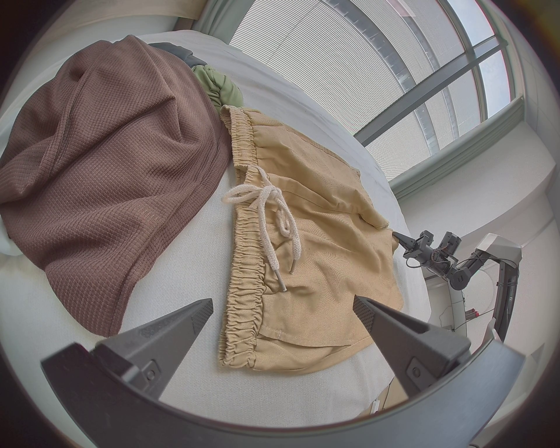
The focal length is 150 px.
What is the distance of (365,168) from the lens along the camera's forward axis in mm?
688

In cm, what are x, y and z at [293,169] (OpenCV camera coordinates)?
(1.7, -7.0, 18.4)

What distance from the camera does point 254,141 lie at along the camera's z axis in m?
0.17

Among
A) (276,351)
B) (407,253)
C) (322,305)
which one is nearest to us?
(276,351)

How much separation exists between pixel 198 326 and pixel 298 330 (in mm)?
108

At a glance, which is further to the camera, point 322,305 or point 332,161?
point 332,161

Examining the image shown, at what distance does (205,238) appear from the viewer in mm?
127

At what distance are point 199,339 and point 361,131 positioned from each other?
169.0 cm

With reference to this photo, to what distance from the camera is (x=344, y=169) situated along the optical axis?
1.402 feet

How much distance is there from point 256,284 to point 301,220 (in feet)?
0.34

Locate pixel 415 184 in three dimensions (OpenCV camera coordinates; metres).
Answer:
(1.624, -0.475, 1.396)

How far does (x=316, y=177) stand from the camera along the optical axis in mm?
191

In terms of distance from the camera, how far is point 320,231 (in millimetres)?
217

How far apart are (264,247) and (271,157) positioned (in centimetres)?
11.3

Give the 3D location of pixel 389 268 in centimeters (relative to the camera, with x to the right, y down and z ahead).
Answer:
(25.2, 10.1, 29.1)

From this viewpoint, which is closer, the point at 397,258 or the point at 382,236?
the point at 382,236

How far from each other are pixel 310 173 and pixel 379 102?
1.50 m

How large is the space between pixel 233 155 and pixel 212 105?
0.363ft

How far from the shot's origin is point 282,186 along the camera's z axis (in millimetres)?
179

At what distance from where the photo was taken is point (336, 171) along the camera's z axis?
0.39 metres

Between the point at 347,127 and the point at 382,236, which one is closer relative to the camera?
the point at 382,236

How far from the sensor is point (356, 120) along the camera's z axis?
1.13 metres

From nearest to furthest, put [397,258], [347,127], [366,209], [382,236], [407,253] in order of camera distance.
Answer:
[366,209] < [382,236] < [407,253] < [397,258] < [347,127]
